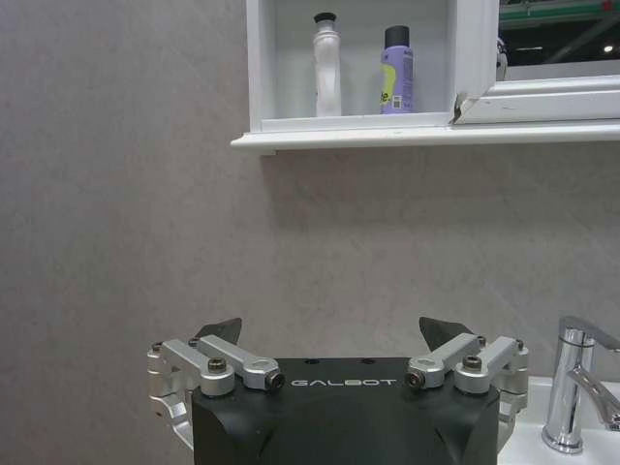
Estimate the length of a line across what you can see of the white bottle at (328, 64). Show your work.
Real span ≈ 3.4 cm
Edges: (315, 64), (339, 64)
Apparent span = 339 - 315 = 24 px
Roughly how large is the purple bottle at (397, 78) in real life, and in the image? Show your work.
Real span ≈ 11.4 cm
Edges: (397, 26), (397, 112)
Apparent span = 112 - 26 = 86 px
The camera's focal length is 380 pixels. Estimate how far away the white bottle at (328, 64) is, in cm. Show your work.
Depth = focal length · real span / apparent span = 380 · 3.4 / 24 = 53.8 cm
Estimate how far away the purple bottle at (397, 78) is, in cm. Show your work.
Depth = focal length · real span / apparent span = 380 · 11.4 / 86 = 50.4 cm
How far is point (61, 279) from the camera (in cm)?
72.9
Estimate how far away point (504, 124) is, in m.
0.462
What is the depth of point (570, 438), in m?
0.528
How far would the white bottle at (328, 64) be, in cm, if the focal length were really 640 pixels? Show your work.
Depth = focal length · real span / apparent span = 640 · 3.4 / 24 = 90.7 cm
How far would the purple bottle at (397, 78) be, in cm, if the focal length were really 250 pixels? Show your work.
Depth = focal length · real span / apparent span = 250 · 11.4 / 86 = 33.1 cm
